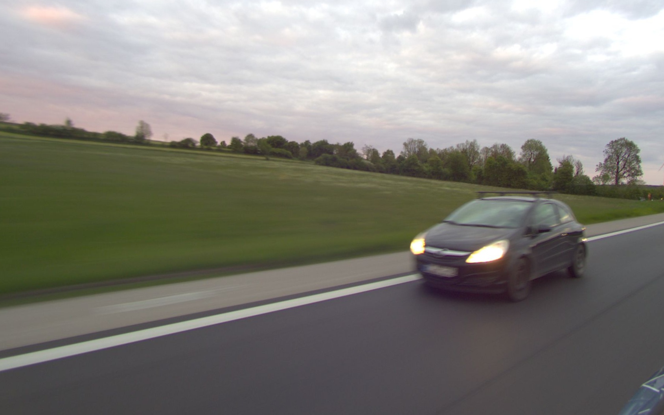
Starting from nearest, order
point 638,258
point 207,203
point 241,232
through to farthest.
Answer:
point 638,258 → point 241,232 → point 207,203

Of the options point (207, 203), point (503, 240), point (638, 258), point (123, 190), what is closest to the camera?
point (503, 240)

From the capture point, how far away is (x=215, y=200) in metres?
19.9

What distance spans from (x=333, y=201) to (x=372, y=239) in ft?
56.5

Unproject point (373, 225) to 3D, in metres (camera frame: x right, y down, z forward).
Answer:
(1.92, 0.80, 17.91)

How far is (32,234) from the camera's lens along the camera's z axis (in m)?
10.9

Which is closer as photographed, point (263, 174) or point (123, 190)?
point (123, 190)

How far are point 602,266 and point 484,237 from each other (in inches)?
165

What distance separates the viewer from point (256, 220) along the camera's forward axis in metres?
16.0

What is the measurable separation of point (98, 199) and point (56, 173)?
15.0m

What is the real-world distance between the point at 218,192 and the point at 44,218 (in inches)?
518

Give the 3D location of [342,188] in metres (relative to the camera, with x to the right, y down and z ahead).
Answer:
(1.14, -1.97, 40.85)

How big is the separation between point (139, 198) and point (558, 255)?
18803mm

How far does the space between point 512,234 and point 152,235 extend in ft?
34.0

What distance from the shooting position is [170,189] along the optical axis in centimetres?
2499

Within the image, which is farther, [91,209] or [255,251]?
[91,209]

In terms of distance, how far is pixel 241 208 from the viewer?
19.6 meters

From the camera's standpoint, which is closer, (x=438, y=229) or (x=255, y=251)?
(x=438, y=229)

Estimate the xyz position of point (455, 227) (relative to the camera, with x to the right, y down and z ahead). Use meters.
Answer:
(2.03, 0.31, 6.39)

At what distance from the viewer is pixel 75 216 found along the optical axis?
13735 mm

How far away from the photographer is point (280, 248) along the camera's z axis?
9101 mm

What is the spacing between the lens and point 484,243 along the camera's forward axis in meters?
5.74

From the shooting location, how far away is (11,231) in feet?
35.2
